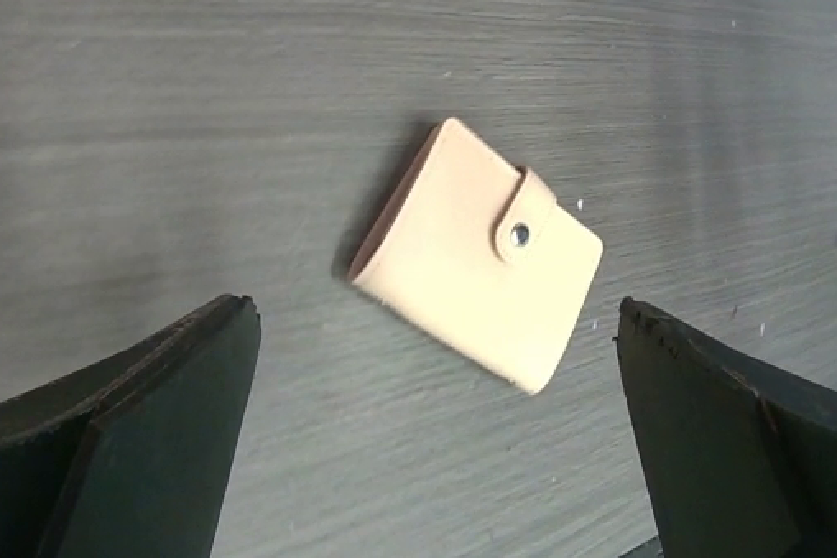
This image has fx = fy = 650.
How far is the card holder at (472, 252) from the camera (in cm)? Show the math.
True size ~ 7.9 cm
Opposite edges: (437, 338), (539, 179)
Size in pixels = sqrt((539 - 437)**2 + (338 - 179)**2) = 189 px
Depth = focal length * true size / size in pixels = 650 * 7.9 / 189 = 27.2 cm
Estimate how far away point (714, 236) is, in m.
0.383
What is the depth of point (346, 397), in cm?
24.8
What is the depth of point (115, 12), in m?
0.200
